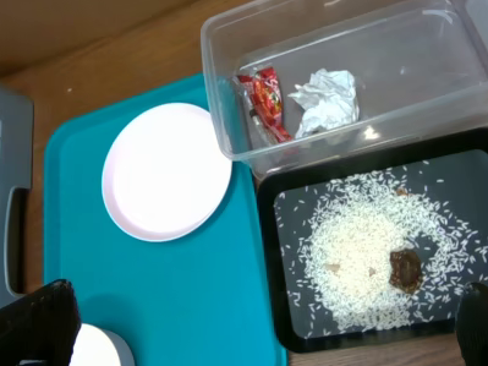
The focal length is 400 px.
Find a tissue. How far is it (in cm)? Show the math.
Position in the image: (324, 97)
Edge pixels: (300, 104), (354, 96)
Apparent size = √((354 − 300)² + (104 − 96)²) = 55 px
True size ≈ 6.6 cm
Depth = focal length × true size / apparent size = 400 × 6.6 / 55 = 48.0 cm
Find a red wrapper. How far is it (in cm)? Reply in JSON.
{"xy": [262, 85], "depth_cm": 51.4}
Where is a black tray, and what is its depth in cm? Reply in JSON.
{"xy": [484, 187], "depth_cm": 41.9}
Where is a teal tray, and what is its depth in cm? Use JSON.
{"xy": [175, 293], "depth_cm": 47.8}
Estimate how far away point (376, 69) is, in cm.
49.6
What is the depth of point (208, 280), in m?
0.472
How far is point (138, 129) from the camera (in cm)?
55.3
